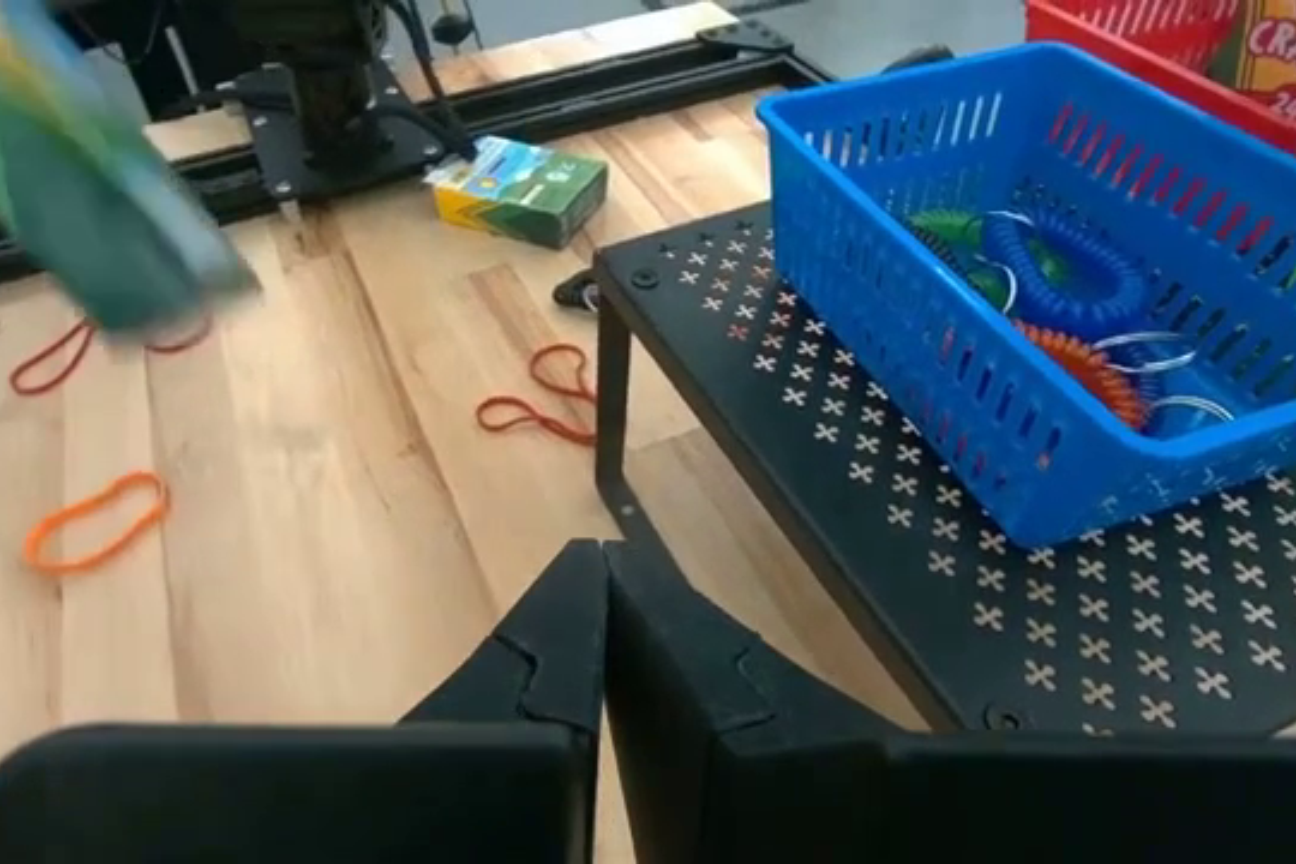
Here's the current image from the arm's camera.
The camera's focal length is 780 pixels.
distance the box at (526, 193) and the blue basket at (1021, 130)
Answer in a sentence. The segment joining the box at (526, 193) and the blue basket at (1021, 130) has a length of 30.8 cm.
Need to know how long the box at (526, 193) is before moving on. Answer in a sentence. The physical length of the box at (526, 193) comes to roughly 11.6 cm.
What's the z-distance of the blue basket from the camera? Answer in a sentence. In this image, the depth of the blue basket is roughly 26.1 cm.
